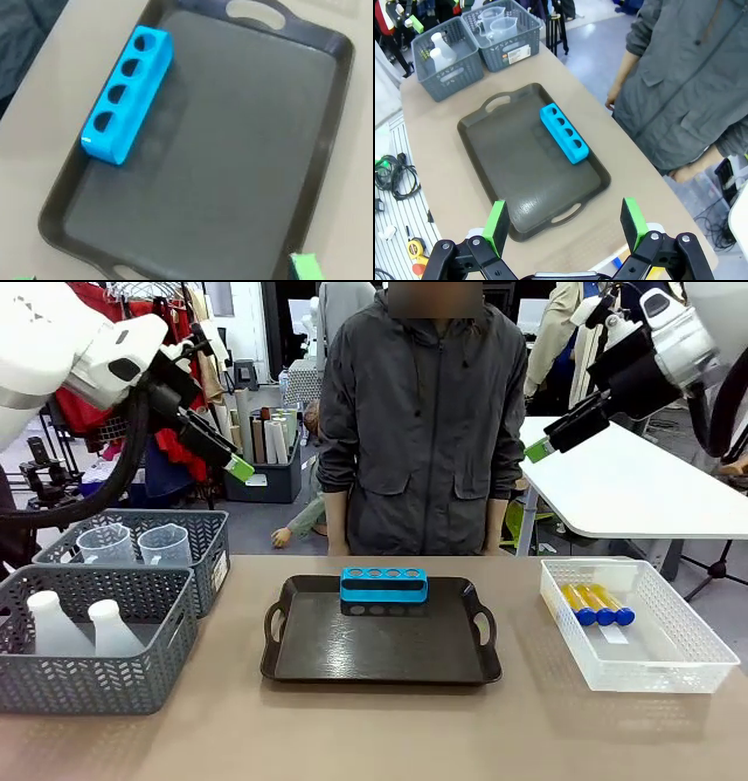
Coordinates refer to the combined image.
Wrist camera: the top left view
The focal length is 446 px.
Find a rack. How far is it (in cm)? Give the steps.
Position in the image: (125, 93)
Edges: (98, 157), (158, 30)
Apparent size = √((158 - 98)² + (157 - 30)²) = 140 px
True size ≈ 17.2 cm
Distance from the camera = focal length × true size / apparent size = 446 × 17.2 / 140 = 54.8 cm
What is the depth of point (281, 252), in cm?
46.9
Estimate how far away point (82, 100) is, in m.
0.58
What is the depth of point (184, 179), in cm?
51.8
